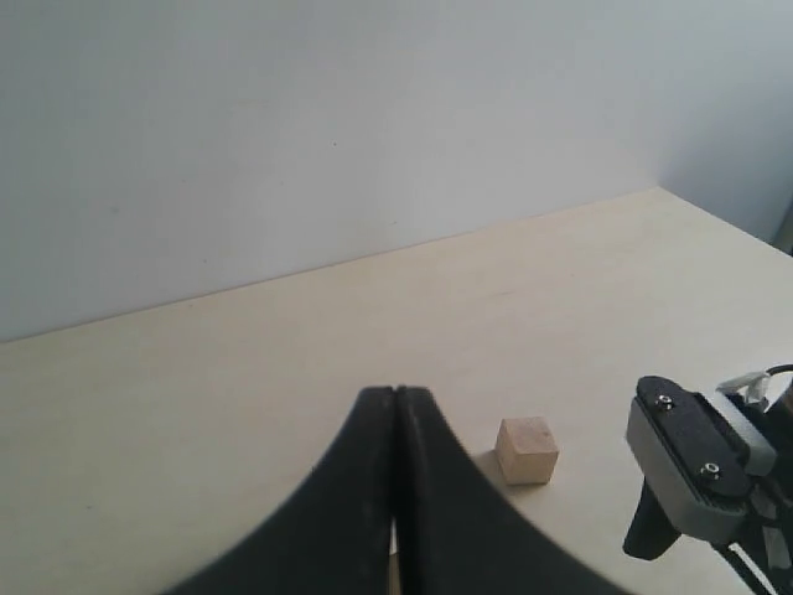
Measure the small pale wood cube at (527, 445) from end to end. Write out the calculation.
Real span ≈ 5.3 cm
Edge pixels: (527, 418), (527, 482)
Span in pixels = 482 - 418 = 64 px
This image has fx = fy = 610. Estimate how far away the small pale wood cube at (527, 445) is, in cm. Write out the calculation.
Depth = focal length · real span / span in pixels = 610 · 5.3 / 64 = 50.5 cm
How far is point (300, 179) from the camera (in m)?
0.677
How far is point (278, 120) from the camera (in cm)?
62.4
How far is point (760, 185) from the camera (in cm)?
123.3
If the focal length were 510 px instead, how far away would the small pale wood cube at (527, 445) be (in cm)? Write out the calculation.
Depth = focal length · real span / span in pixels = 510 · 5.3 / 64 = 42.2 cm
